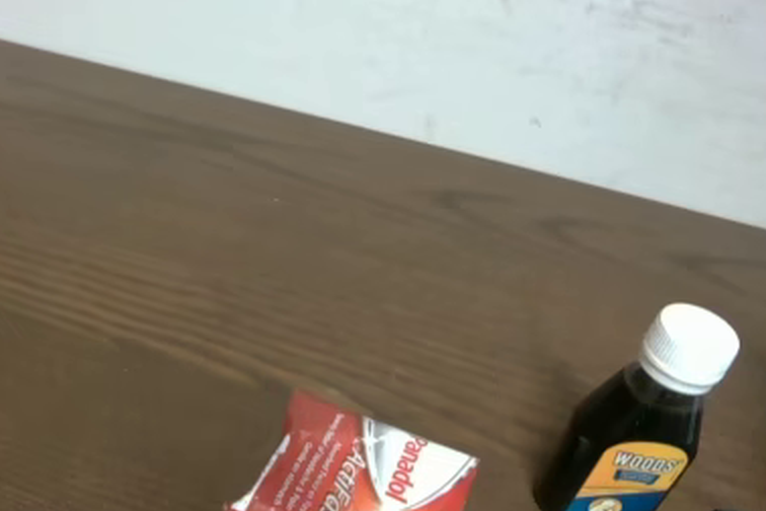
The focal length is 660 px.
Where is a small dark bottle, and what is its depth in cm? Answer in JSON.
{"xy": [627, 455], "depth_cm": 26.2}
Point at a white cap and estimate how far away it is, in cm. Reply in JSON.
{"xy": [690, 345], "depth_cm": 23.3}
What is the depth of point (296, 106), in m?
0.62
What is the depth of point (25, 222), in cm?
41.8
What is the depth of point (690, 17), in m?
0.51
